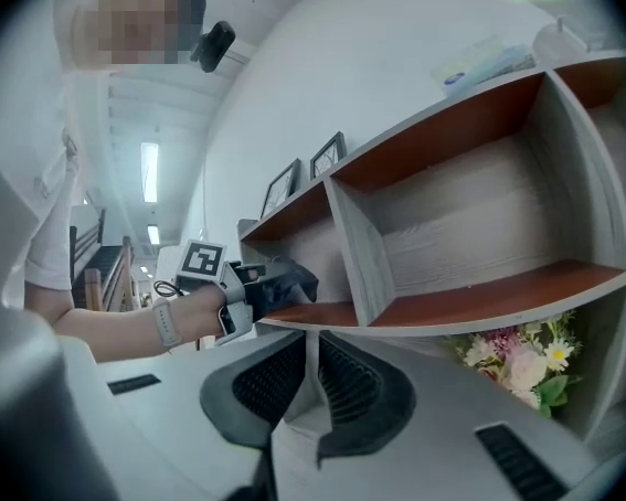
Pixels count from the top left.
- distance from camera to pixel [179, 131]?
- The camera is 1.342 m from pixel [179, 131].
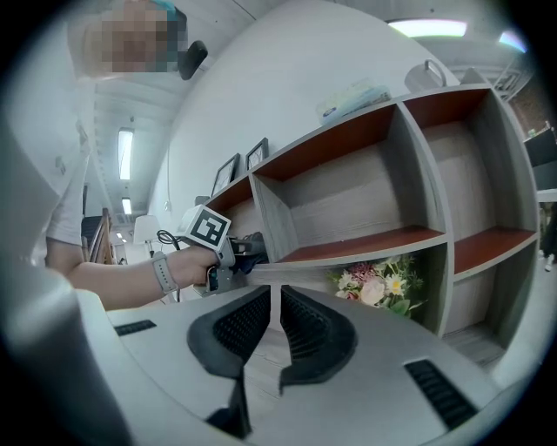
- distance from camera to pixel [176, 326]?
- The camera is 0.043 m from pixel [176, 326].
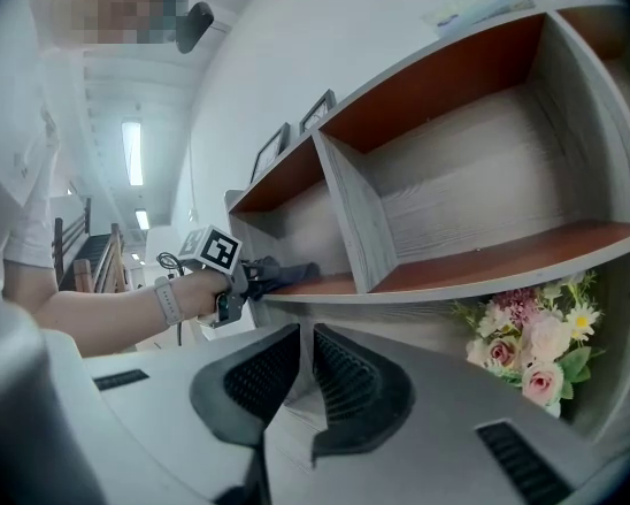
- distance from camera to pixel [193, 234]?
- The camera is 0.253 m from pixel [193, 234].
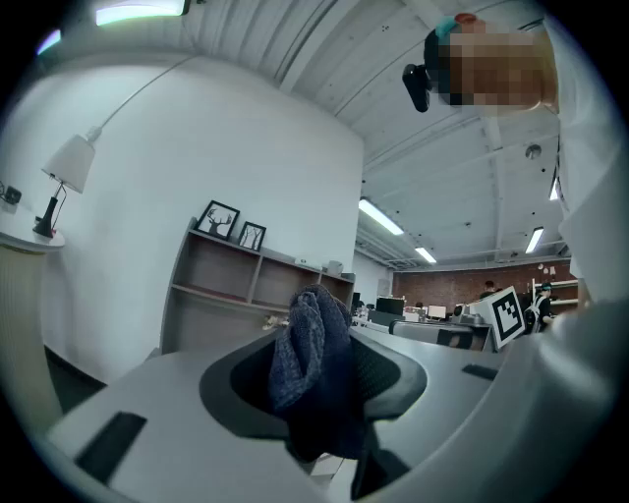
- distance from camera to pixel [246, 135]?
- The camera is 0.753 m from pixel [246, 135].
